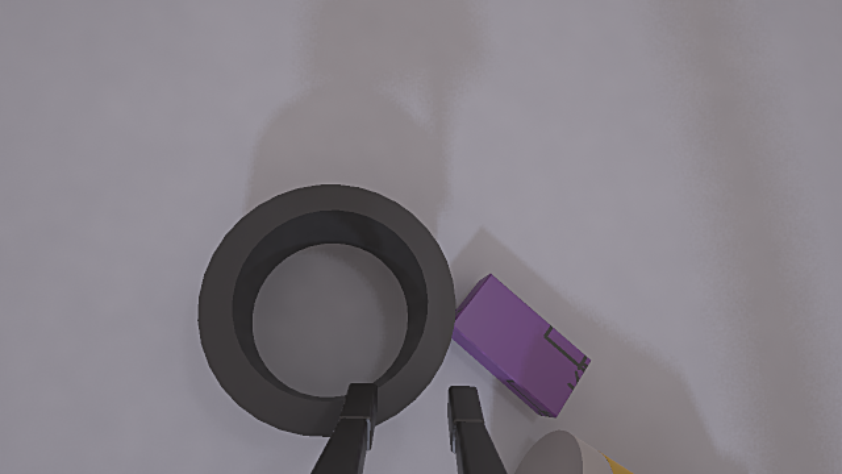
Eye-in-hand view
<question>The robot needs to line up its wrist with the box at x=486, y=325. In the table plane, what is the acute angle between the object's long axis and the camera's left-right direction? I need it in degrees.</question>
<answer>40</answer>
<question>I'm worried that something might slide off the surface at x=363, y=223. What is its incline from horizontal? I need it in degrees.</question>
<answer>90</answer>
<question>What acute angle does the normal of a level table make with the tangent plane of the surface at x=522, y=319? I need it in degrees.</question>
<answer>90</answer>
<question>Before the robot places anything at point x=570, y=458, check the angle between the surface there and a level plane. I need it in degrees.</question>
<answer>90</answer>
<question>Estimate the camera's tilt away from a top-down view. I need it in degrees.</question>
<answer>22</answer>
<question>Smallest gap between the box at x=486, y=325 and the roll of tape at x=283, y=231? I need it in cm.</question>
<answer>0.6</answer>
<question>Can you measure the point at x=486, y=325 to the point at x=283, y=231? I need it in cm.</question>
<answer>10.4</answer>
